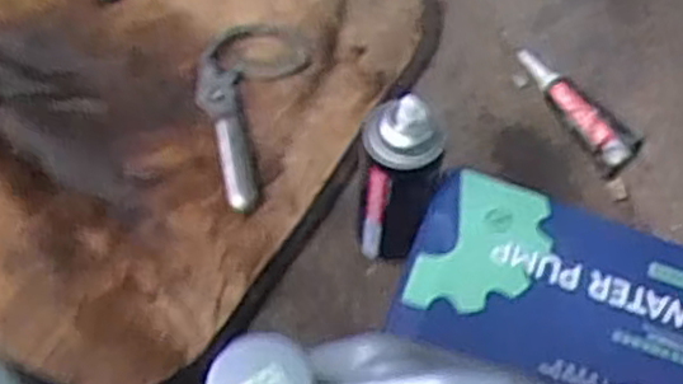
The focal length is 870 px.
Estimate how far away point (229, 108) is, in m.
0.78
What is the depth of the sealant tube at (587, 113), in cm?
79.3
